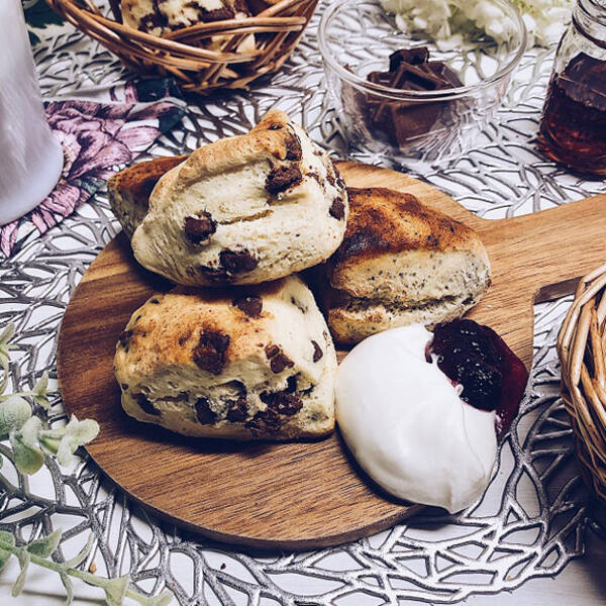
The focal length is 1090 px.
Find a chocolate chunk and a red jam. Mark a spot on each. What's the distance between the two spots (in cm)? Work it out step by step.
Chocolate chunk: pixel (211, 351), depth ≈ 38.8 cm
Red jam: pixel (481, 368), depth ≈ 40.5 cm
Offset across the image ≈ 9.9 cm
Depth offset = 40.5 - 38.8 = 1.7 cm
Straight-line distance = √(offset across the image² + depth offset²) = √(9.9² + 1.7²) = 10.0 cm
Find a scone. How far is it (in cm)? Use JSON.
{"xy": [243, 209], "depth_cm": 39.6}
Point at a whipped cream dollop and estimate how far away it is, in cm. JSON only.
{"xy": [412, 423], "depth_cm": 39.1}
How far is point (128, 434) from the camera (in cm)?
41.7
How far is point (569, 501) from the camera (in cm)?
40.6
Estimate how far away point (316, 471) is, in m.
0.41
